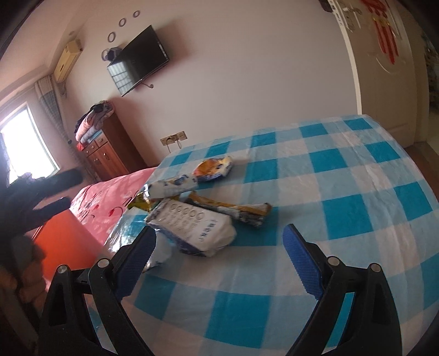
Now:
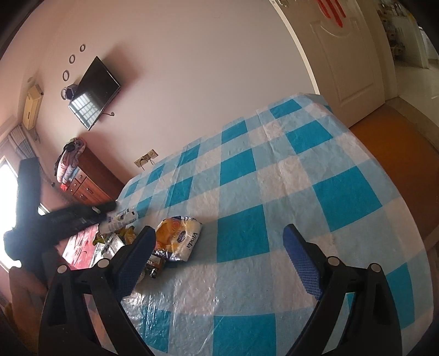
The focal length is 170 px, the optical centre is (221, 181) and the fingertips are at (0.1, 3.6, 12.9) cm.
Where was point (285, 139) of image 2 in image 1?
[365, 149]
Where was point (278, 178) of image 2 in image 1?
[368, 177]
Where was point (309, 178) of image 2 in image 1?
[390, 182]
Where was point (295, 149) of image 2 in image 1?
[375, 158]
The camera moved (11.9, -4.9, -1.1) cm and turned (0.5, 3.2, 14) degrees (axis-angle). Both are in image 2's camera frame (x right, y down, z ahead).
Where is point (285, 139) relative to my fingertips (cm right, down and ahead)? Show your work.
Match in image 1: (365, 149)
Lens distortion: too large to triangulate
Depth by eye ≈ 22.6 cm
Right of the camera ≈ 9.3 cm
Down from the camera ≈ -6.0 cm
Offset = (right, down, depth) − fingertips = (9.3, -6.0, 22.6) − (0.1, 3.6, 12.9) = (9.2, -9.6, 9.7) cm
If I closed now, would that point be between the fingertips? no
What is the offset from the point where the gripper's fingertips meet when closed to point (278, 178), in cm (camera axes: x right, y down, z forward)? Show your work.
Match in image 1: (368, 177)
Lens distortion: too large to triangulate
Depth by eye ≈ 18.8 cm
Right of the camera ≈ 6.6 cm
Down from the camera ≈ -0.3 cm
Offset = (right, down, depth) − fingertips = (6.6, -0.3, 18.8) − (0.1, 3.6, 12.9) = (6.5, -3.9, 5.9) cm
If I closed now, would that point be between the fingertips? no
